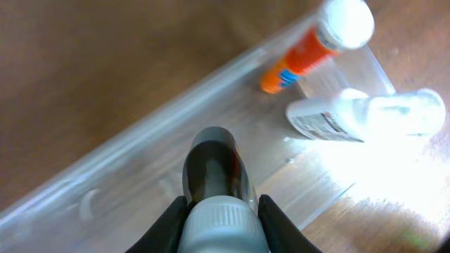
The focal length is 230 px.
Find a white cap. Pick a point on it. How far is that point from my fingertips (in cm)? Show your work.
Where the fingertips would meet: pixel (223, 207), depth ≈ 9.5 cm
White cap: pixel (222, 229), depth ≈ 6.6 cm
Forward = object depth - fingertip depth = 6.6 - 9.5 = -2.9 cm
Right of the fingertips ≈ 0.0 cm
Down from the fingertips ≈ -0.4 cm
Distance = √(forward² + right² + down²) = √((-2.9)² + 0.0² + (-0.4)²) = 2.9 cm
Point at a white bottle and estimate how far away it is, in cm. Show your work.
Pixel: (350, 117)
Edges: (365, 94), (365, 141)
Size in the image = 141 - 94 = 47 px
Real size ≈ 4.0 cm
Distance from the camera = focal length × real size / size in the image = 230 × 4.0 / 47 = 19.6 cm
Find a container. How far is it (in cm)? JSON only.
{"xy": [341, 32], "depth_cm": 14.5}
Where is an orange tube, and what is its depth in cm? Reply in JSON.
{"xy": [308, 53], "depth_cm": 17.8}
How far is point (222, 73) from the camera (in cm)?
27.8
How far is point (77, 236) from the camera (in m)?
0.243
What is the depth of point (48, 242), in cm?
23.8
